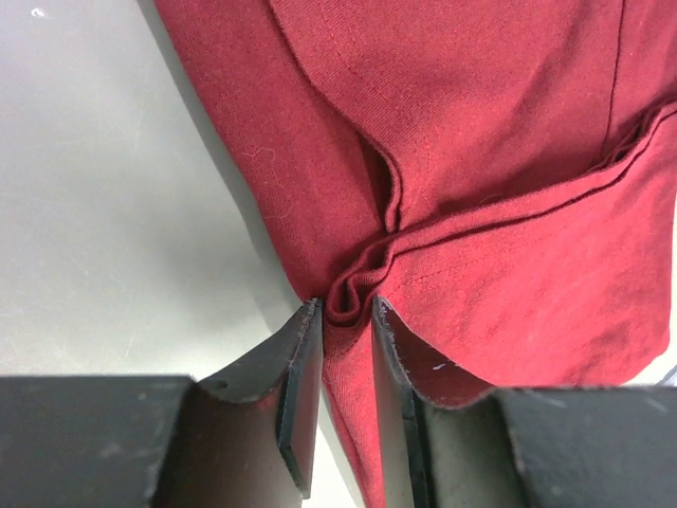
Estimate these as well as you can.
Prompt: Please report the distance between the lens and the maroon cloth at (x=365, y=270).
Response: 5.9 in

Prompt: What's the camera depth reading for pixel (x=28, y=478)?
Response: 1.2 in

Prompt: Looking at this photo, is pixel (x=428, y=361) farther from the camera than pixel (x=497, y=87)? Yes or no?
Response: no

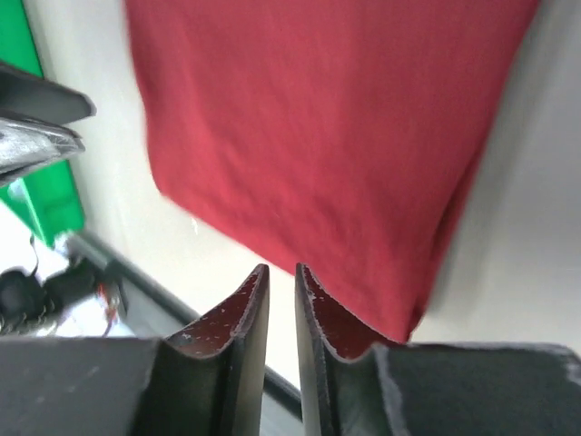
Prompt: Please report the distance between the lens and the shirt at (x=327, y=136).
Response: 7.3 in

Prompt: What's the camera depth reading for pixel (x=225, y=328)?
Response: 3.2 in

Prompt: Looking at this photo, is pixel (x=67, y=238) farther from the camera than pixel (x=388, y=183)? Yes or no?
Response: yes

